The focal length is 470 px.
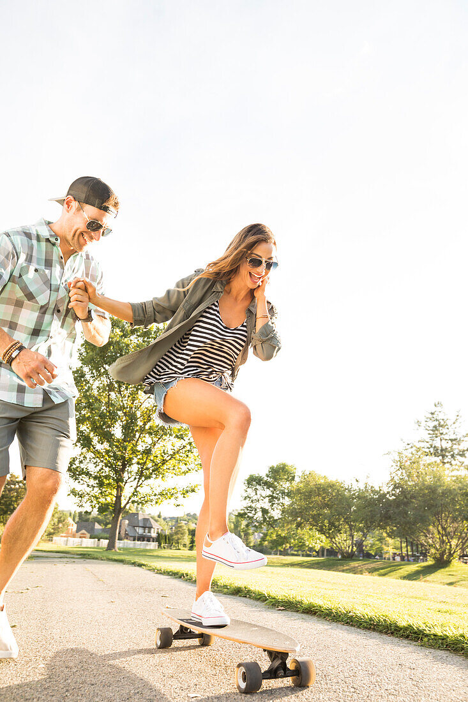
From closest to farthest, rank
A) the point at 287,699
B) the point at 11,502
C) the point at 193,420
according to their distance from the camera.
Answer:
the point at 287,699 < the point at 193,420 < the point at 11,502

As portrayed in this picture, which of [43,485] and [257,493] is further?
[257,493]

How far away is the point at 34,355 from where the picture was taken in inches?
101

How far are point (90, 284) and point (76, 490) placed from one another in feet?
79.8

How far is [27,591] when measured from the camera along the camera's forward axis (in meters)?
5.52

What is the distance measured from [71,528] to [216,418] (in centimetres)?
8380

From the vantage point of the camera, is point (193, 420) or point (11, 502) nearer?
point (193, 420)

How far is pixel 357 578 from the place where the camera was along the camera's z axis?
51.3 ft

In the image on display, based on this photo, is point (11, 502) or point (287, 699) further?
point (11, 502)

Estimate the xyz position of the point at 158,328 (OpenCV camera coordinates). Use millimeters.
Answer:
(-4099, -1188, 25125)

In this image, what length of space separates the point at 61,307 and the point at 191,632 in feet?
7.58

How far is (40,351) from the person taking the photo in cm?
298

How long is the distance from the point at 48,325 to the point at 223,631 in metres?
2.11

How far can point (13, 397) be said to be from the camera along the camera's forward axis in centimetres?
275

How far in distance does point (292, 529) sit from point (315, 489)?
21.0ft

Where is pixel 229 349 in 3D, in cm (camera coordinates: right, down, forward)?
(-3, -1, 338)

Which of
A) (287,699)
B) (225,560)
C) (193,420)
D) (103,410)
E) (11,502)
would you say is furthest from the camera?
(11,502)

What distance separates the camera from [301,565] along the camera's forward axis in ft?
113

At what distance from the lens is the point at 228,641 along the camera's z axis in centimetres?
322

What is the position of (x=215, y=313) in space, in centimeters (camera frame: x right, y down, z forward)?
(-13, -27, 334)

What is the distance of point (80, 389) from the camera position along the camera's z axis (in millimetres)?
24156

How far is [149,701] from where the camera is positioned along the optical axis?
190 cm

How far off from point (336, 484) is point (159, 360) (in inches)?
1879
